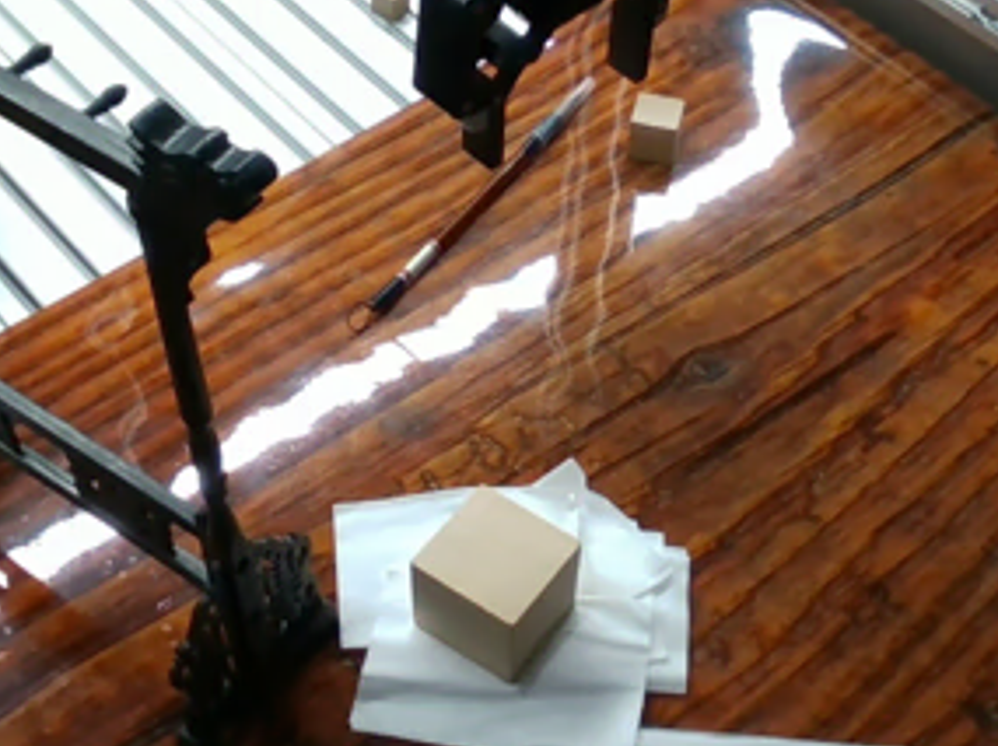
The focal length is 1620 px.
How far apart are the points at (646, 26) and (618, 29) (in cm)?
2.1
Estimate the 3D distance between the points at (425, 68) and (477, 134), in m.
0.042
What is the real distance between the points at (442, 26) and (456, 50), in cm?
1.2
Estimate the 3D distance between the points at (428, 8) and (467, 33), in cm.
2.0
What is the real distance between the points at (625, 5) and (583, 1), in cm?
5.5
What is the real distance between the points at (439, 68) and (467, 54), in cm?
2.5
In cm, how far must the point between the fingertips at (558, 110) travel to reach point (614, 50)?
4.4
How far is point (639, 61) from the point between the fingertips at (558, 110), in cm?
4.5
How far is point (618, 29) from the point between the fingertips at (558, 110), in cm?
4.8
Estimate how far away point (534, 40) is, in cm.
66.9
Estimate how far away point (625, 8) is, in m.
0.737
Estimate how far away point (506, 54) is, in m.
0.672
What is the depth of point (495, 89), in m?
0.680
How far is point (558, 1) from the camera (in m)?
0.663
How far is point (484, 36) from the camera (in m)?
0.685
